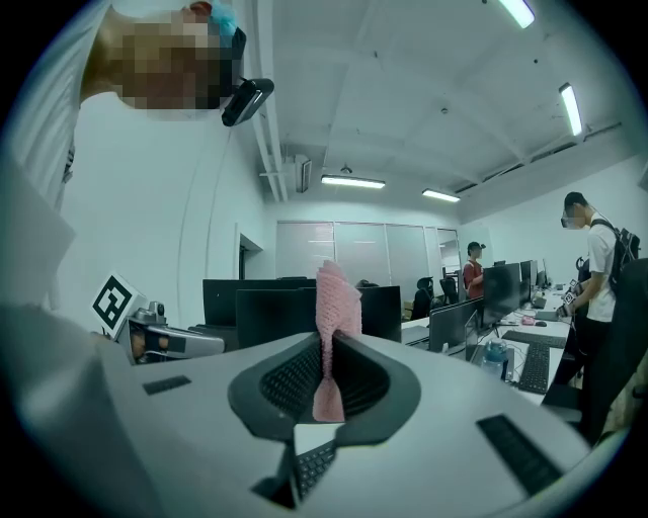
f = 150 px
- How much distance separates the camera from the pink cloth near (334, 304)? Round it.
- 0.1 metres.
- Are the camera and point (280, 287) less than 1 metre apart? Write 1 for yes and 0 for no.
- 1
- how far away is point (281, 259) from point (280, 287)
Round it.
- 2.4 metres.
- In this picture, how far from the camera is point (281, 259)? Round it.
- 3.0 metres.
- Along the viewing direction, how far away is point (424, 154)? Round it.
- 2.6 metres.
